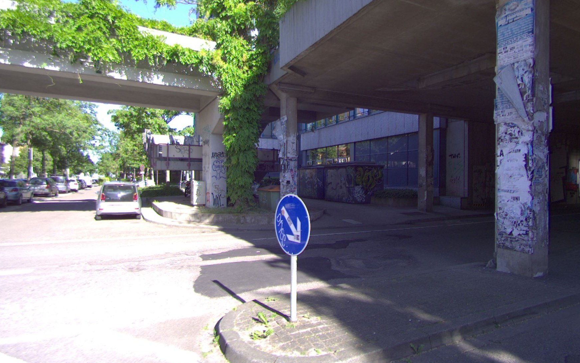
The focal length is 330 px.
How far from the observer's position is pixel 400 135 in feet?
68.6

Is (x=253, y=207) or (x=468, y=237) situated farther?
(x=253, y=207)

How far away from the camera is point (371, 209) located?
1514 cm

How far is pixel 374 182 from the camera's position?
18478 mm

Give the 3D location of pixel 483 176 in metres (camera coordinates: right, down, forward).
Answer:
(10.70, -0.29, 18.22)

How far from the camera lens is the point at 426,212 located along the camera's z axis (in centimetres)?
1504

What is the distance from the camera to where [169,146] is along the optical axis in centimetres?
1662

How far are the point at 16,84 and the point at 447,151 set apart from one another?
66.9 feet

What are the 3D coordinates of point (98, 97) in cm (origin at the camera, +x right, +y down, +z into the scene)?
(-818, -343, 1379)

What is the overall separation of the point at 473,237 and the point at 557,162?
59.2ft

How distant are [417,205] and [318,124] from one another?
601 inches

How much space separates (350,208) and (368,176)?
3691 millimetres

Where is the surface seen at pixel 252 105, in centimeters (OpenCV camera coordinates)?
(-140, -268, 1202)

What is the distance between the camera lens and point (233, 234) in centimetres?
925

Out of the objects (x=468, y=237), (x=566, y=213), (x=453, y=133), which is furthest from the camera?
(x=453, y=133)

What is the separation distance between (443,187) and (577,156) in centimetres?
1201

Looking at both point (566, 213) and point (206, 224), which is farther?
point (566, 213)

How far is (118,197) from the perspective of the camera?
12.7 metres

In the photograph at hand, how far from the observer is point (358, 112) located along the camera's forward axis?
82.4ft

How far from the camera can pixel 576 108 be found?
17.1 m

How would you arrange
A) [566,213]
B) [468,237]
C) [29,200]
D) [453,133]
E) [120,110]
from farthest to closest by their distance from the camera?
[120,110] → [29,200] → [453,133] → [566,213] → [468,237]

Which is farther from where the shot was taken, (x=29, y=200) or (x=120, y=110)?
(x=120, y=110)

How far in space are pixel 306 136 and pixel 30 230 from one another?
80.0 feet
